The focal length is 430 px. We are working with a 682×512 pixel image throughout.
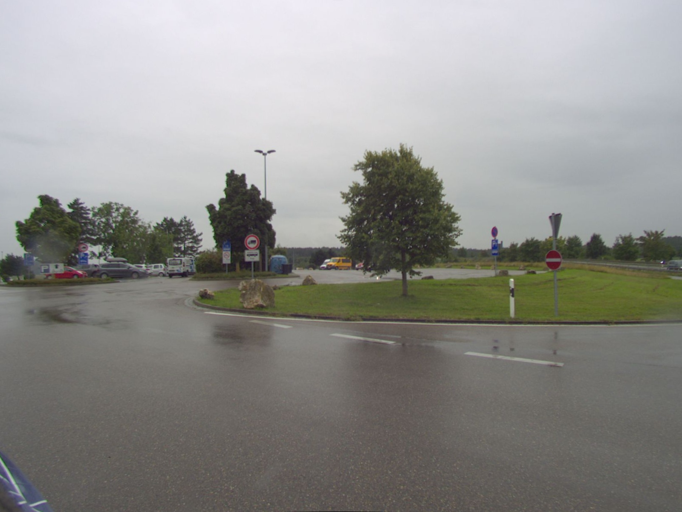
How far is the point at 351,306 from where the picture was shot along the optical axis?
48.0ft

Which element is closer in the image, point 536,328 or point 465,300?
point 536,328

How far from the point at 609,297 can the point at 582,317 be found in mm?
7185

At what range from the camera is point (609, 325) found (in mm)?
11014

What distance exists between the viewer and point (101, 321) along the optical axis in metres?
11.3

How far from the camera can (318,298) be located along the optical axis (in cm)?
1670

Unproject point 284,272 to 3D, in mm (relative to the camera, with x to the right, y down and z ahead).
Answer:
(-4610, 1285, 34698)

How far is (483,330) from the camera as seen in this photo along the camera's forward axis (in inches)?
389

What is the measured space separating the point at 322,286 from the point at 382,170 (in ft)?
23.0

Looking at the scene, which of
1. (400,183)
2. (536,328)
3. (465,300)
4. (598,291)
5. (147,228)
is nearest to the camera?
(536,328)

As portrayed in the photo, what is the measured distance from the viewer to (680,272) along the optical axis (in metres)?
46.4

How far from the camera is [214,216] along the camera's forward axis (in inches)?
1267

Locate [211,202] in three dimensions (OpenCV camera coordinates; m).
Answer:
(-9.45, -3.80, 30.95)

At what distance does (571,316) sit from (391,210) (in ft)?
21.7

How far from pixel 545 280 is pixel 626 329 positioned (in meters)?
13.1

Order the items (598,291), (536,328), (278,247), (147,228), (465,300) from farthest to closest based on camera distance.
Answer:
1. (147,228)
2. (278,247)
3. (598,291)
4. (465,300)
5. (536,328)

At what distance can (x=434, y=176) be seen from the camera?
1543cm

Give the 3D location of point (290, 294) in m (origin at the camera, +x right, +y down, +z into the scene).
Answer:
(-2.14, 1.57, 18.01)

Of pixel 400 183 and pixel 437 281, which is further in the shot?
pixel 437 281

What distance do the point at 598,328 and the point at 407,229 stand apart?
22.2ft

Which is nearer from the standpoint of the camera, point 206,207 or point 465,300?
point 465,300

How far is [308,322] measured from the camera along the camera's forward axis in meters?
11.1

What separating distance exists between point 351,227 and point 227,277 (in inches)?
689
